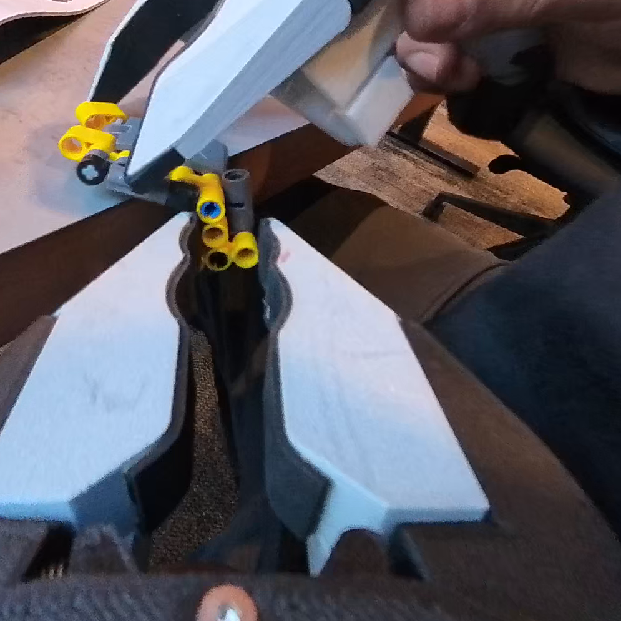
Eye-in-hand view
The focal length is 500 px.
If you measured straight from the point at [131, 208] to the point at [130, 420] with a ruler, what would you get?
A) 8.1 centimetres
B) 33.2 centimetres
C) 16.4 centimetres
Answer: A
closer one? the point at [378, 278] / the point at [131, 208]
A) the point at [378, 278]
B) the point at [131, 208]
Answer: B
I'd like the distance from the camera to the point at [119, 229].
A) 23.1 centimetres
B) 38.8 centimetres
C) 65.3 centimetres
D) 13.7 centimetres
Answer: D
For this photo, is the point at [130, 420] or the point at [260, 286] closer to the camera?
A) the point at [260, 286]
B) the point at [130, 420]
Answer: B
